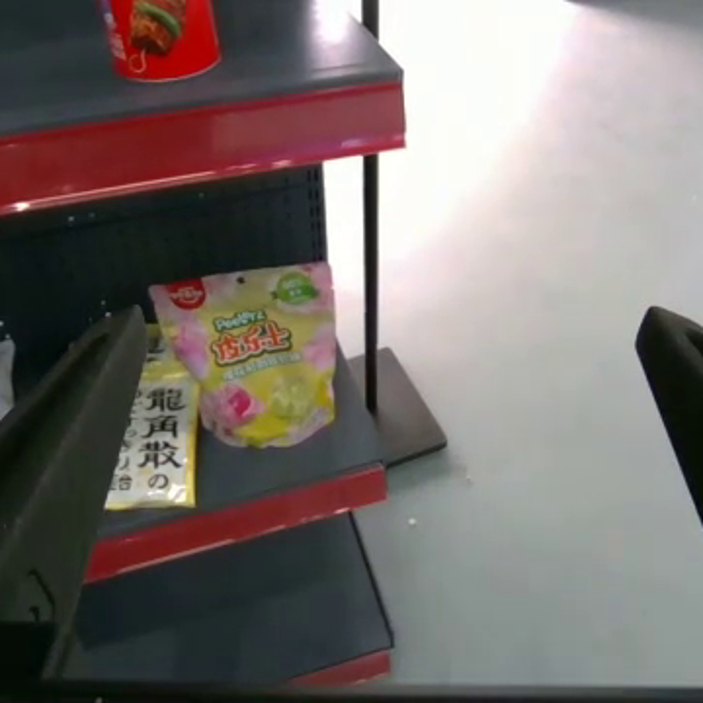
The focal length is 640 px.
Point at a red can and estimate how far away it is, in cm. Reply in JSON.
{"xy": [161, 30], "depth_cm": 35.9}
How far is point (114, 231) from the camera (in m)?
0.76
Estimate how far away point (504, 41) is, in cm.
280.0
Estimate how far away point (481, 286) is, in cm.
170.2
